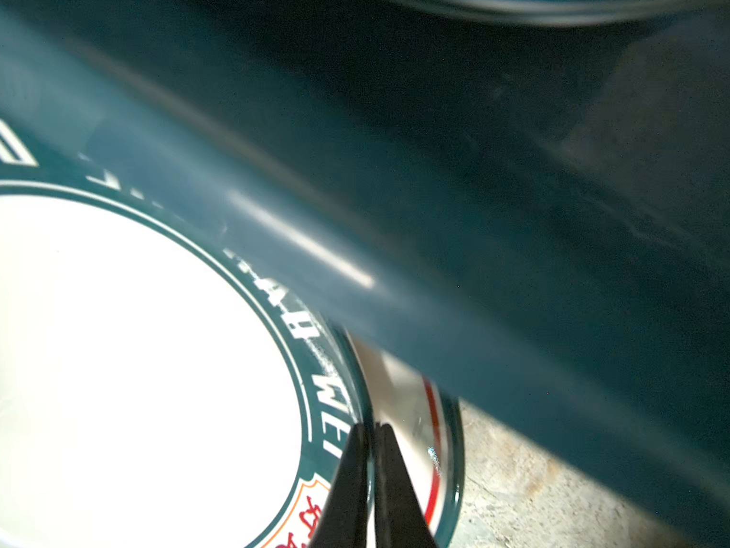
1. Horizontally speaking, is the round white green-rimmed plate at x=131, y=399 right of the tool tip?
no
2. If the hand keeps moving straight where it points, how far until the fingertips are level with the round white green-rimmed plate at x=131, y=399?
Close to 19 millimetres.
